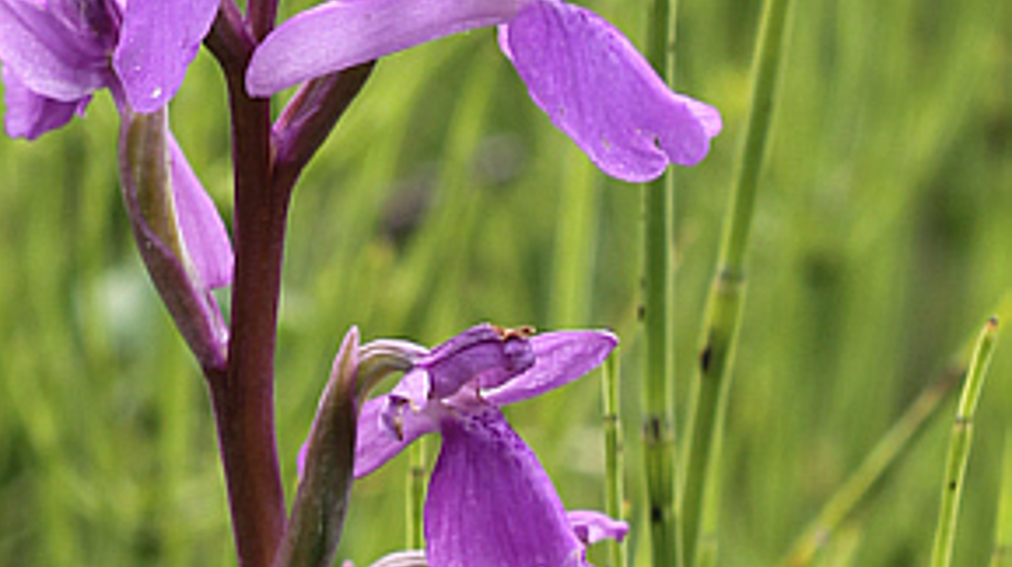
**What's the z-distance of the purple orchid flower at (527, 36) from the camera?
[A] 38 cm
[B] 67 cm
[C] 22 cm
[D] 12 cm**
C

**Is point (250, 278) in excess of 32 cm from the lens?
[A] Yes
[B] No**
B

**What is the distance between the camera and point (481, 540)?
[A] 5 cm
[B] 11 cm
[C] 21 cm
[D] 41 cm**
C

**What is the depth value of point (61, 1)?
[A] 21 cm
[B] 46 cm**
A

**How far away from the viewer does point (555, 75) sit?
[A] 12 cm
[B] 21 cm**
B

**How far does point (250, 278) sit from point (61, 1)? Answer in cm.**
2 cm.

